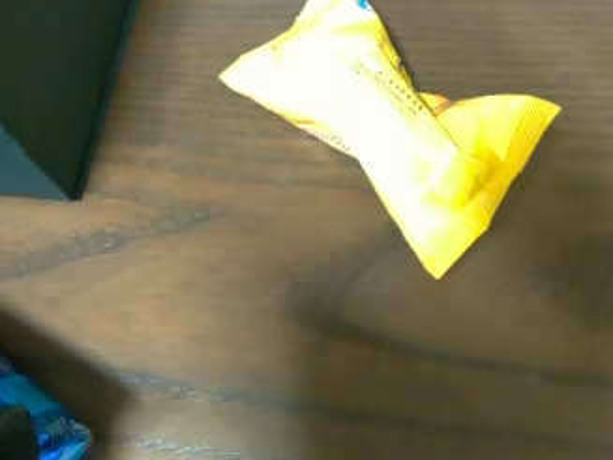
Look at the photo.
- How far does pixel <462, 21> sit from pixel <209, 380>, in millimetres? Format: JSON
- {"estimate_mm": 175}
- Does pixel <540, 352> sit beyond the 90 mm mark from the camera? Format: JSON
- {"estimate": true}
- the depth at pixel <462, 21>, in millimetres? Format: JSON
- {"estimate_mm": 252}
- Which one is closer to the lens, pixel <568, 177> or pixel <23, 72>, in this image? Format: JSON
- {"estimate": "pixel <23, 72>"}
